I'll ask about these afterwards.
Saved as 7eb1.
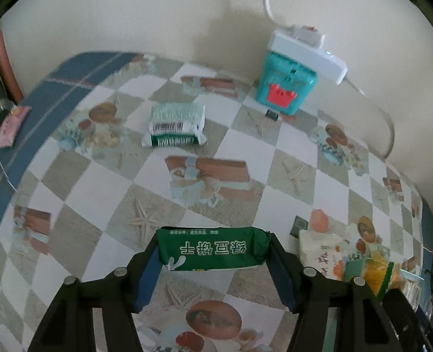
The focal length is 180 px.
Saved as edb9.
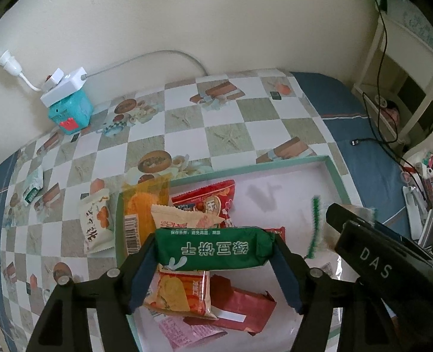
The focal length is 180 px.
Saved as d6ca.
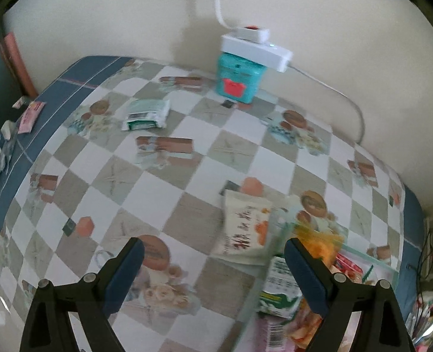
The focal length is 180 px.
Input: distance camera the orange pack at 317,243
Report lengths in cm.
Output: 17.0 cm
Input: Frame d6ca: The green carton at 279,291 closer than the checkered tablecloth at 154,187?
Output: yes
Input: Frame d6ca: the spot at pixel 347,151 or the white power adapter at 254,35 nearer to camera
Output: the white power adapter at 254,35
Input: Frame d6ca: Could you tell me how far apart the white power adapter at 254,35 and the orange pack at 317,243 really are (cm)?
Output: 30.3 cm
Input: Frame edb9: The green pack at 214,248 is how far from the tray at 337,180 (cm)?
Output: 20.8 cm
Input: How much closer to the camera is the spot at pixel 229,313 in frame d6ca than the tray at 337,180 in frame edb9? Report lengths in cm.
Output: 3.8 cm
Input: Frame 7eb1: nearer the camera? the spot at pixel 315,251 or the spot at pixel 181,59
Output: the spot at pixel 315,251
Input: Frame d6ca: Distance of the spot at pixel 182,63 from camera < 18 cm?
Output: no
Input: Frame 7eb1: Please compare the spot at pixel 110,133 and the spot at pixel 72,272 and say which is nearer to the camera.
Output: the spot at pixel 72,272
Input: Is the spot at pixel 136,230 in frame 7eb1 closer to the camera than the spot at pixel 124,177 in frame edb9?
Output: yes
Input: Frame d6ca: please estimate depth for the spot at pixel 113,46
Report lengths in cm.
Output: 37.7 cm
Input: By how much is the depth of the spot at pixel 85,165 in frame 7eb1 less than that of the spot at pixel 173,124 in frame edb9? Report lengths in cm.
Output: 11.6 cm
